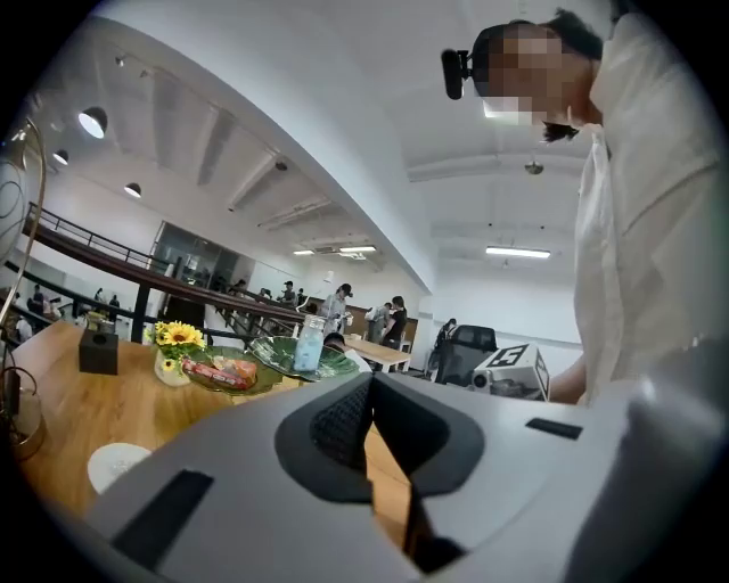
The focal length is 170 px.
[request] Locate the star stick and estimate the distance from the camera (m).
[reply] I don't see the star stick anywhere in the frame.
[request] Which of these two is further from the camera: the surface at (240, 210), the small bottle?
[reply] It's the surface at (240, 210).
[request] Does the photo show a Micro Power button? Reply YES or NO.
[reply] NO
